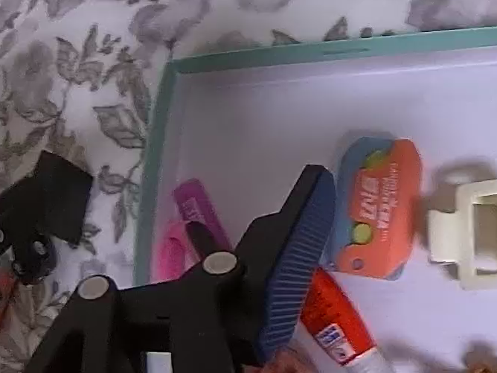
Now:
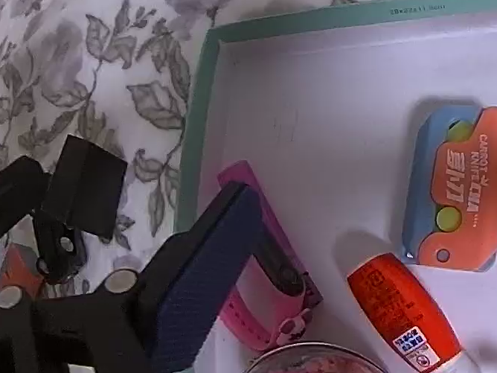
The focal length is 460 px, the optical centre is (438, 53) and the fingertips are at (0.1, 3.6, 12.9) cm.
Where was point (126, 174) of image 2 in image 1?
[92, 187]
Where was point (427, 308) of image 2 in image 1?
[344, 308]
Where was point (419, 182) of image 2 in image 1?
[341, 202]
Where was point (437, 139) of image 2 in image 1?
[356, 165]
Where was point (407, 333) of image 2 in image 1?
[327, 329]
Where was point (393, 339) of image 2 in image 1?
[316, 333]
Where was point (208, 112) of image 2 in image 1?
[166, 134]
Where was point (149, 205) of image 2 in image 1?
[113, 215]
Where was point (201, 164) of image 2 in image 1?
[159, 180]
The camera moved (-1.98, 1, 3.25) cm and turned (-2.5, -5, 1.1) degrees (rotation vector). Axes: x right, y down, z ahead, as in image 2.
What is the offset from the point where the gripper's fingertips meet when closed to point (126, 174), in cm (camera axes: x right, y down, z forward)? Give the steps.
In image 1: (92, 187)
Lens distortion: too large to triangulate
Depth ≈ 22.1 cm
Right of the camera ≈ -18.7 cm
Down from the camera ≈ 7.3 cm
From the fingertips = (right, down, depth) - fingertips = (-18.7, 7.3, 22.1) - (0.1, 3.6, 12.9) = (-18.8, 3.7, 9.2) cm
If I closed now, would that point be between the fingertips? no
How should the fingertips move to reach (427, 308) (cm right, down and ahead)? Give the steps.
In image 1: (344, 308)
Lens distortion: too large to triangulate
Depth ≈ 15.6 cm
Right of the camera ≈ -0.4 cm
Down from the camera ≈ 9.7 cm
From the fingertips = (right, down, depth) - fingertips = (-0.4, 9.7, 15.6) - (0.1, 3.6, 12.9) = (-0.5, 6.1, 2.7) cm
If I closed now, would that point be between the fingertips? no
